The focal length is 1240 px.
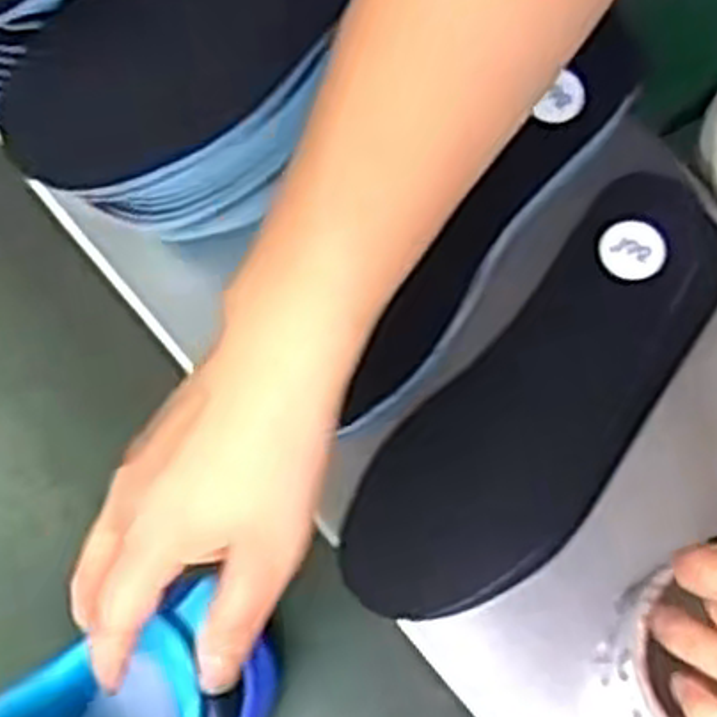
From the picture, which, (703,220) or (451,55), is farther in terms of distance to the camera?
(703,220)

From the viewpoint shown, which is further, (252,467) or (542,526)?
(542,526)

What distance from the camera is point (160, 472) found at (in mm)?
403

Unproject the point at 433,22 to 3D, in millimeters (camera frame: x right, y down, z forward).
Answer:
(22, -95, 364)

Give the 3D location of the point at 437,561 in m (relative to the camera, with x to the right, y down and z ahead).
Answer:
(0.034, 0.088, 0.533)

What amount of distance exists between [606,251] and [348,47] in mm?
220

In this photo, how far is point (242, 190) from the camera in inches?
21.37

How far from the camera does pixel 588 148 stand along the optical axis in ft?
1.960

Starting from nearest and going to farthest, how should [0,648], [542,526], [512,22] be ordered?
[512,22] → [542,526] → [0,648]

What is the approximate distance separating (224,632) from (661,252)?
27.1 cm

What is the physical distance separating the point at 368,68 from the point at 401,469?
0.710 ft

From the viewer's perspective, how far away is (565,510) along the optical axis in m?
0.539

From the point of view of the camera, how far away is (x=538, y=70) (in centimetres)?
37.6

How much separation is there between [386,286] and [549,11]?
0.093 meters

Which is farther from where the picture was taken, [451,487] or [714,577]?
[451,487]

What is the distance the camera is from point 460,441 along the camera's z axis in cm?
54.7

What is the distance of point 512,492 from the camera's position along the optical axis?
0.542 metres

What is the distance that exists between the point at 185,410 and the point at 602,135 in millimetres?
286

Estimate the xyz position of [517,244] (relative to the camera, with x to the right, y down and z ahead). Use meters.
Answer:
(0.074, -0.053, 0.581)

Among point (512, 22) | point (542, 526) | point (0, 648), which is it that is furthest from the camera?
point (0, 648)

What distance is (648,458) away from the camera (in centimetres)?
59.7

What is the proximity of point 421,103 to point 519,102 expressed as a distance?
30mm

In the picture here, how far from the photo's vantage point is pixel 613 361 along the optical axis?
55.4cm
